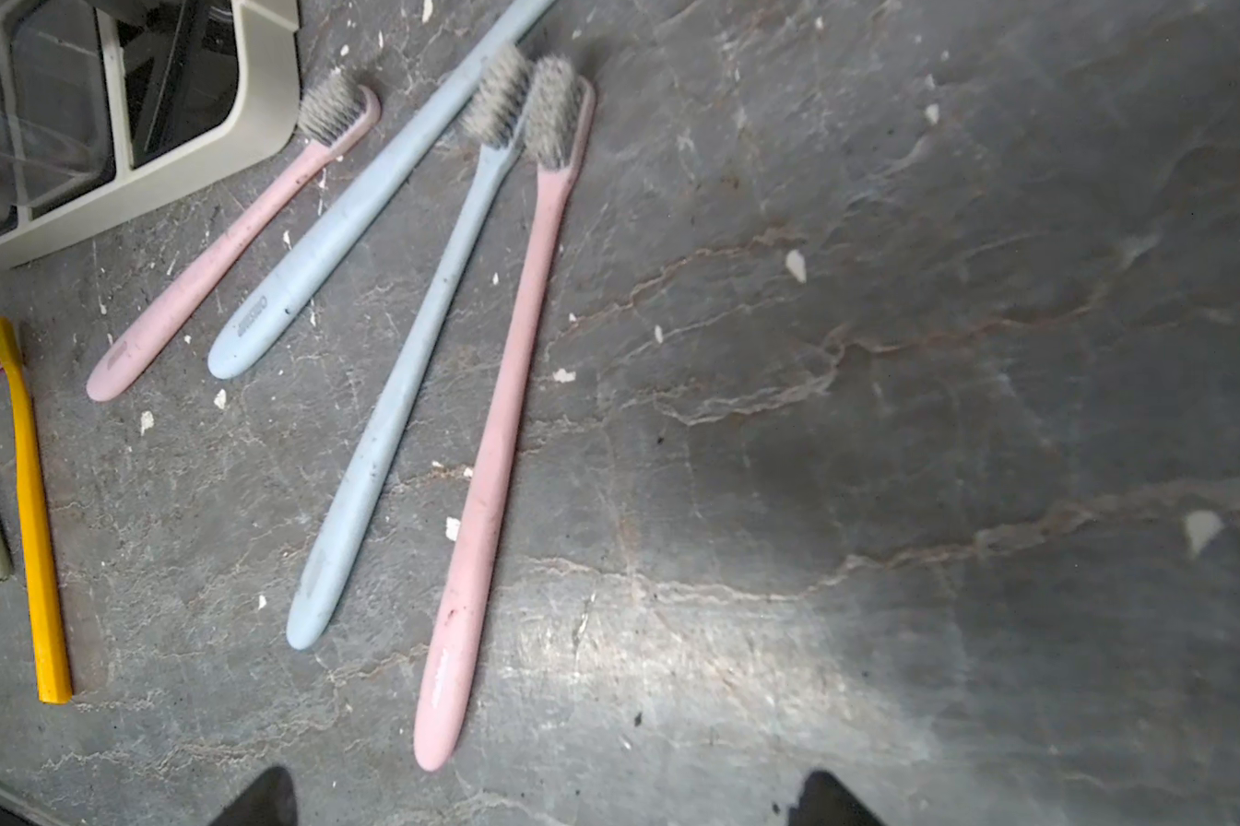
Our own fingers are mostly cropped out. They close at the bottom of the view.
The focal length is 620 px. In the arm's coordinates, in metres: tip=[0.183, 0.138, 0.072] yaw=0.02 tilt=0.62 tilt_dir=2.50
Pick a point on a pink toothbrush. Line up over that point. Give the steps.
Pink toothbrush: at (339, 112)
Going straight down, the gripper lands at: (690, 641)
Offset right in the picture ≈ -0.098 m
Offset up in the picture ≈ 0.127 m
Picture right, in the arm's axes = (cos(yaw), sin(yaw)) = (cos(0.02), sin(0.02)) = (1.000, 0.020)
Picture up, in the arm's axes = (-sin(yaw), cos(yaw)) = (-0.020, 1.000)
Move = offset right · picture right + offset up · picture up = -0.098 · (1.000, 0.020) + 0.127 · (-0.020, 1.000) = (-0.101, 0.125) m
Goal = tip + move = (0.183, 0.138) + (-0.101, 0.125) = (0.082, 0.263) m
Distance to move = √((-0.101)² + 0.125²) = 0.161 m
Lined up to begin with (within 0.02 m)? 0.161 ≥ 0.02, so no
